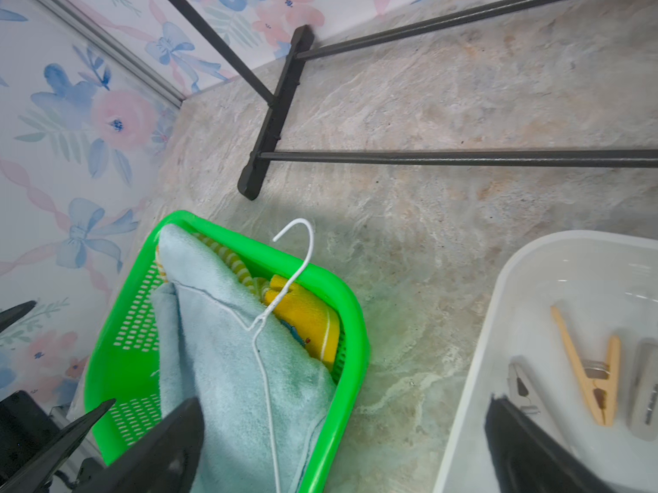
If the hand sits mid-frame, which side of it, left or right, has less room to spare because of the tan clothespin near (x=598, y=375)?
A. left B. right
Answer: B. right
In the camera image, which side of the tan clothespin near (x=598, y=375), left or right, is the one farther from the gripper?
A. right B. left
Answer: A. right
